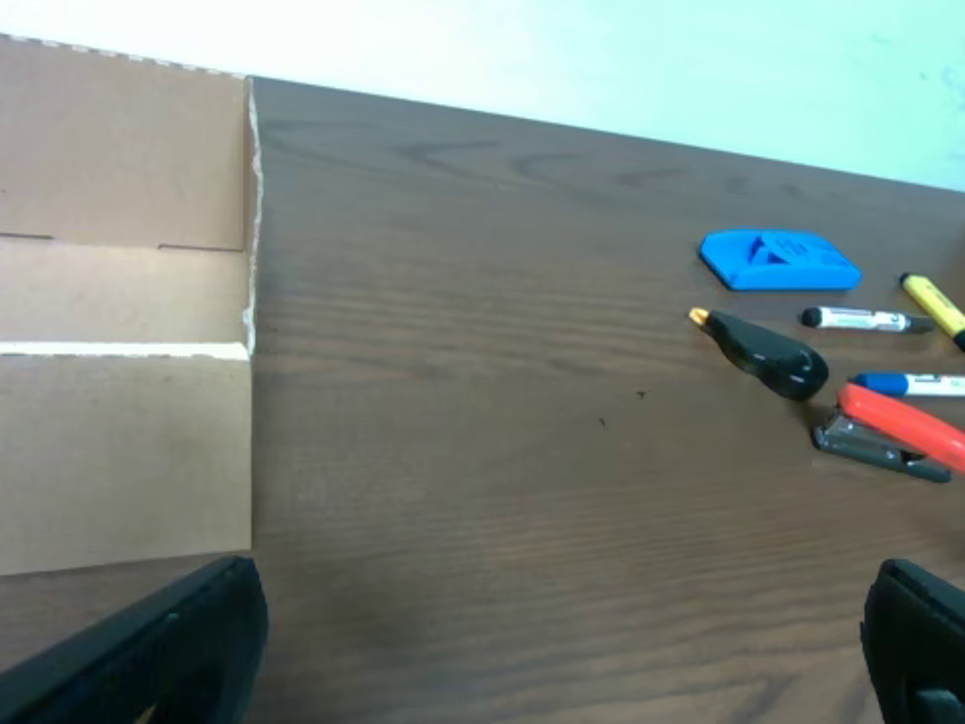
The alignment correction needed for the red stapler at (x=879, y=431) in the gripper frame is 187 millimeters to the right and 130 millimeters down.
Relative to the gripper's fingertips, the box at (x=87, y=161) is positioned 219 millimeters to the left, 24 millimeters up and 240 millimeters forward.
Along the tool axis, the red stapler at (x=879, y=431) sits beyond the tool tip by 252 millimeters.
